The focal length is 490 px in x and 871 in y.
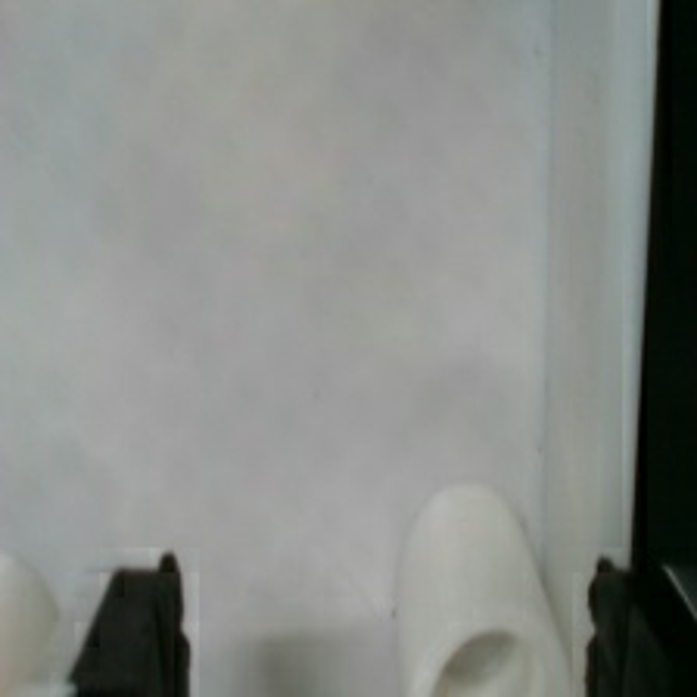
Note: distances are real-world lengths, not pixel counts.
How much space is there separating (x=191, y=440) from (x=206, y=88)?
4.7cm

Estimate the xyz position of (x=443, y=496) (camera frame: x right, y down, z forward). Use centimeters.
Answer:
(2.3, 2.2, 12.4)

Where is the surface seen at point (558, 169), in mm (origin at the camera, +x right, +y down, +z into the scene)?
(46, -22, 111)

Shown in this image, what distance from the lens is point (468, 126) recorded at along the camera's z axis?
0.359 feet

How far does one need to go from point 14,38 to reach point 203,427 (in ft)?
0.204

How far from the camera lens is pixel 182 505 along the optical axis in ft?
0.404

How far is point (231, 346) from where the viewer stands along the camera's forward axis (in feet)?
0.384

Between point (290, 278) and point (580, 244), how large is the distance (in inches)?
2.64

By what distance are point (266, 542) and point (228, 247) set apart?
4.3 cm

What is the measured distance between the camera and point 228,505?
12.4 centimetres

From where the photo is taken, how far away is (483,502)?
12.2 centimetres

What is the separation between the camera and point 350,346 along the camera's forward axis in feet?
0.386

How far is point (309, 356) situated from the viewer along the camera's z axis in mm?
118

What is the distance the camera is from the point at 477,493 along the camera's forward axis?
0.123 m

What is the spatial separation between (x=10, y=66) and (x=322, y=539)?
9.3 centimetres

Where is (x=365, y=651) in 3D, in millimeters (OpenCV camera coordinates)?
(3, 46, 131)

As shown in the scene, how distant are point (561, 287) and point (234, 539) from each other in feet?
0.286

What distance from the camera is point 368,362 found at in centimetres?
11.8
